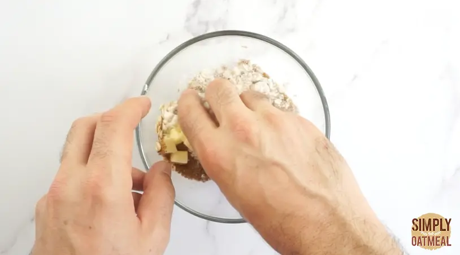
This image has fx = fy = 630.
Q: Tell me how wide the glass mixing bowl is. I need it in centimeters.
A: around 18.7 centimeters
Q: Before I do anything, I need to know how wide the clear glass bowl rim is. I need it in centimeters.
A: around 18.4 centimeters
Q: Camera-to-clear glass bowl rim range? I need it in centimeters.
A: around 64.1 centimeters
Q: Find the depth of the glass mixing bowl. I need it in centimeters.
A: around 65.9 centimeters
